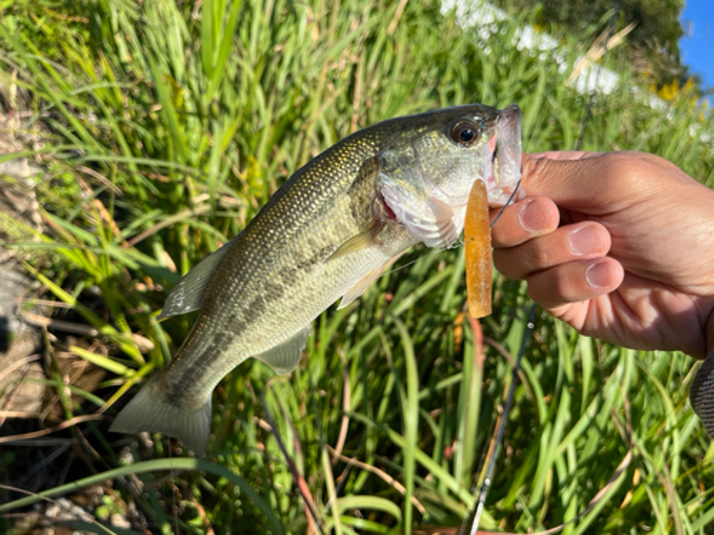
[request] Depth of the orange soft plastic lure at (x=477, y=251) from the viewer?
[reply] 22 cm
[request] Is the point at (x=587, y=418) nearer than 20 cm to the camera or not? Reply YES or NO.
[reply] NO
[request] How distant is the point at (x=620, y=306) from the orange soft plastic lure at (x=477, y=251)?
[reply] 14 cm
